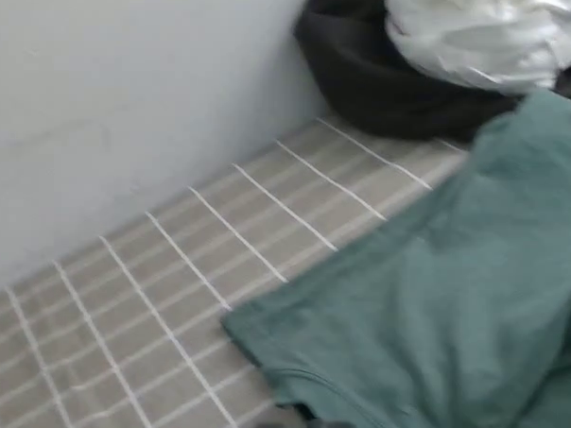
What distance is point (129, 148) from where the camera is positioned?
0.795 metres

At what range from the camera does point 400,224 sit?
652 mm

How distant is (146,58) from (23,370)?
11.54 inches

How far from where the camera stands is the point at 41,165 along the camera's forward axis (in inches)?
30.18

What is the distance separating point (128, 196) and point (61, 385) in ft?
0.745

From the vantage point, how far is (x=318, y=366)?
0.496 metres

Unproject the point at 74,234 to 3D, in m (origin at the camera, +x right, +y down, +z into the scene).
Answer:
(-0.199, 0.020, 0.804)

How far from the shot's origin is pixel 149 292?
0.703 meters

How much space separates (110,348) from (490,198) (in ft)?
1.010

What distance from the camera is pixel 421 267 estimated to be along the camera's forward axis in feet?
1.859

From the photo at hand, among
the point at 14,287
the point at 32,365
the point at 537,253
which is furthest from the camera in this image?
the point at 14,287

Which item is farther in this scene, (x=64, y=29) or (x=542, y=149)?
(x=64, y=29)

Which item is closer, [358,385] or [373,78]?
[358,385]

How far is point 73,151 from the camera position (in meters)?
0.774

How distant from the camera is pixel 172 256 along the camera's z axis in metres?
0.734

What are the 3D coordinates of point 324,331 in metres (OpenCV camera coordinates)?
(0.024, 0.073, 0.526)

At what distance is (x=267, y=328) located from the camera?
0.607 metres

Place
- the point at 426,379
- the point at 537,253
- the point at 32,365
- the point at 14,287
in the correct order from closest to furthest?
the point at 426,379
the point at 537,253
the point at 32,365
the point at 14,287

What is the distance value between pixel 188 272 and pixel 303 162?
162mm

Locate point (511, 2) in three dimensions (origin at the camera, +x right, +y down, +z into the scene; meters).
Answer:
(0.185, -0.172, 0.713)

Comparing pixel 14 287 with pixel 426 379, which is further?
pixel 14 287

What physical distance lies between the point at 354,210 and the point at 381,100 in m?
0.116

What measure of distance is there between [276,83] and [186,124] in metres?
0.097
